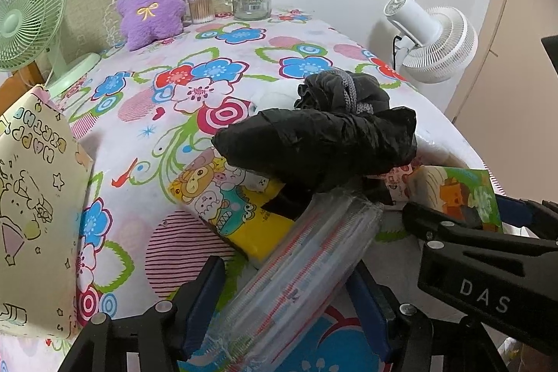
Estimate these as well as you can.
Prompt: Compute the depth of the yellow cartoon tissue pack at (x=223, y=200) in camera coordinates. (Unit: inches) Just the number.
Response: 4.7

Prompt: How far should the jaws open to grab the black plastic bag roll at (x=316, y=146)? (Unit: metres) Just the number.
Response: 0.039

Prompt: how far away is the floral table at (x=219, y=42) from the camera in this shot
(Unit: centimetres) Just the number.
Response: 30.3

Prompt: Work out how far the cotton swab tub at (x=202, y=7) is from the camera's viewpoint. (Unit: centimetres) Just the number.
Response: 36.0

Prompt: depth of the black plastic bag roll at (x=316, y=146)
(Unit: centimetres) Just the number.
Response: 9.9

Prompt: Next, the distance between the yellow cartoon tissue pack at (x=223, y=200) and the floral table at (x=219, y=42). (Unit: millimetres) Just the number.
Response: 315

